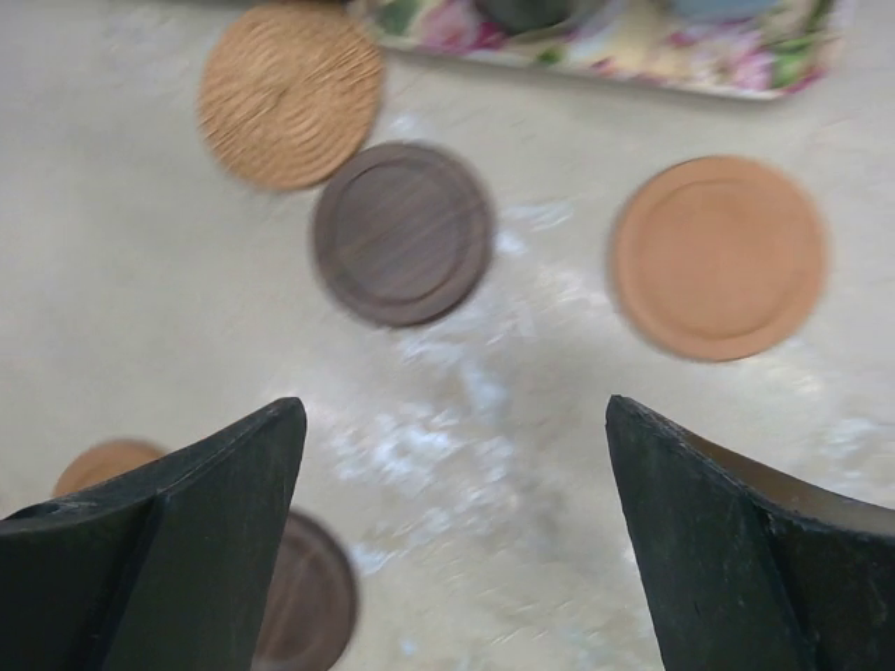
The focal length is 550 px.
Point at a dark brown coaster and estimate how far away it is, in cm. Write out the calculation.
Pixel: (402, 217)
Edges: (398, 325), (408, 145)
Apparent size = sqrt((408 - 398)**2 + (325 - 145)**2) = 180 px
True size ~ 8.7 cm
Depth = focal length * true size / apparent size = 550 * 8.7 / 180 = 26.6 cm
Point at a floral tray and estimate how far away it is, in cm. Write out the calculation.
Pixel: (765, 56)
Edges: (400, 49), (838, 49)
Apparent size = 838 - 400 = 438 px
True size ~ 18.9 cm
Depth = focal length * true size / apparent size = 550 * 18.9 / 438 = 23.7 cm
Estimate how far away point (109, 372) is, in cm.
29.6
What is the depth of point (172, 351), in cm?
29.0
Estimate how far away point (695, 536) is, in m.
0.094
